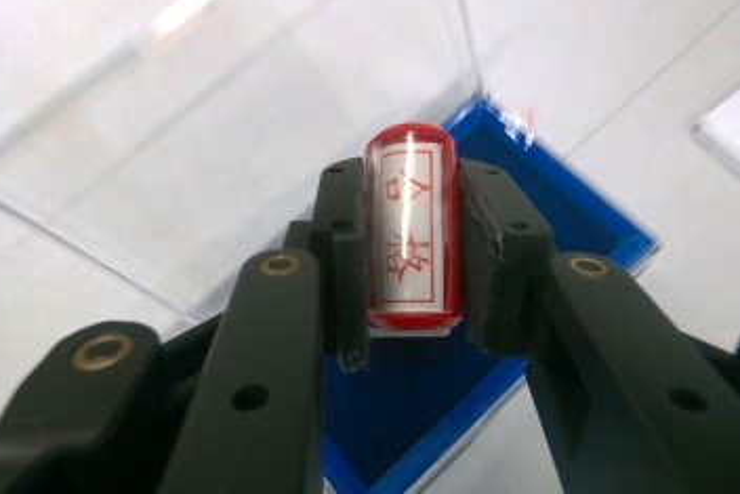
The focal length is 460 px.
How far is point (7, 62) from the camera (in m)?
0.226
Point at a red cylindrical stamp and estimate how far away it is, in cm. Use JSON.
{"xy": [410, 165], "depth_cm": 10.6}
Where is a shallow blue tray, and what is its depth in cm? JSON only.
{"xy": [404, 404], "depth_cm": 14.8}
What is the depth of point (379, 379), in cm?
15.1
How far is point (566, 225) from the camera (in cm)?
16.0
